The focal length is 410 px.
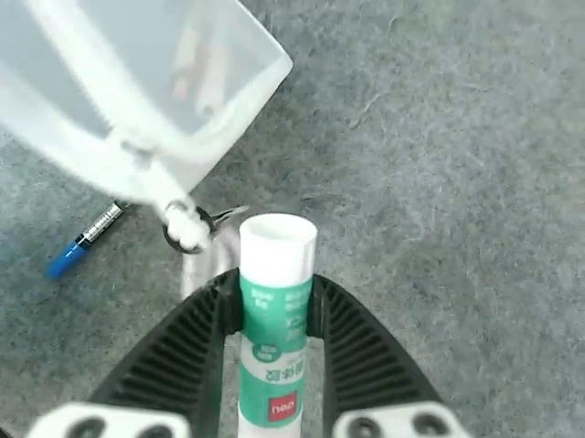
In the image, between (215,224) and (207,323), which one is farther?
(215,224)

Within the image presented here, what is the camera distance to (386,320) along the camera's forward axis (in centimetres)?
29.7

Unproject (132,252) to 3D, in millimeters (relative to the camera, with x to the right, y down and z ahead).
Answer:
(-113, 22, 279)

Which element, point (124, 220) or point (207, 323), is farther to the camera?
point (124, 220)

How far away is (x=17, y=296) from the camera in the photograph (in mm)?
269

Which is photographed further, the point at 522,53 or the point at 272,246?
the point at 522,53

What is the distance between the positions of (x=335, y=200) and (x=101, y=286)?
6.70 inches

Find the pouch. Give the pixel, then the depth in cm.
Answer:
(156, 82), 24.2 cm

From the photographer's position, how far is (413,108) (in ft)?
1.004

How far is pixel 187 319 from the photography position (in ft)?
0.346

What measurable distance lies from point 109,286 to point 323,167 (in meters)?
0.167

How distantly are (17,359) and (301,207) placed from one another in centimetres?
21.1

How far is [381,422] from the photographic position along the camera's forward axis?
0.250ft

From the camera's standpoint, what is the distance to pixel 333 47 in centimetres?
30.0

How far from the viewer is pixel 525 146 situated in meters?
0.316

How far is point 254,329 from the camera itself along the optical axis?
4.75 inches

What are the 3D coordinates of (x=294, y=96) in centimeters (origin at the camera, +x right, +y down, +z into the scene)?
(-0.4, -8.9, 29.6)

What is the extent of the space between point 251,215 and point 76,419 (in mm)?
219
